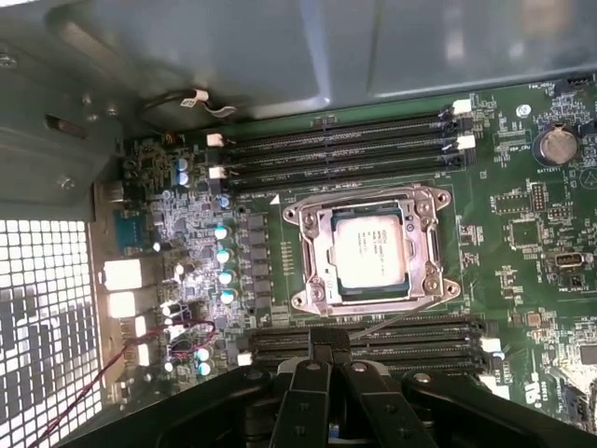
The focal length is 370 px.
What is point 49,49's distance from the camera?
0.448ft

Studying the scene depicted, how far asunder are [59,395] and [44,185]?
4.18 inches

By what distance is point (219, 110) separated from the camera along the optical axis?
0.218m

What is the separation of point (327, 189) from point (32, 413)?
0.190 meters

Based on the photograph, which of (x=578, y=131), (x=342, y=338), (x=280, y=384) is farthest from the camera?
(x=578, y=131)

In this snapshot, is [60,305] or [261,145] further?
[261,145]

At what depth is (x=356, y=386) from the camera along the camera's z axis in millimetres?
106

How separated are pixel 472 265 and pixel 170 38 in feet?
0.652

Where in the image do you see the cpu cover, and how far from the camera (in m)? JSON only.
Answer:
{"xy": [321, 251], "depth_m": 0.228}

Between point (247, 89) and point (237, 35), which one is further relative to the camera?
point (247, 89)

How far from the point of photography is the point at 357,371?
0.392 feet

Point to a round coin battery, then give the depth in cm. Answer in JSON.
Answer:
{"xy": [557, 145], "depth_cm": 20.8}

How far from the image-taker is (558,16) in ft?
0.495

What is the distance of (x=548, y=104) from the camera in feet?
0.704

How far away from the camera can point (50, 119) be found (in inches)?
6.34

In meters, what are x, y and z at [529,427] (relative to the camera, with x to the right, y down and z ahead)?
(0.052, 0.045, 0.083)

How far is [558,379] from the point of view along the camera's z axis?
0.703 feet

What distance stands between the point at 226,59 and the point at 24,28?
0.074m

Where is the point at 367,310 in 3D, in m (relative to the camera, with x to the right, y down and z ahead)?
(0.042, 0.051, 0.228)
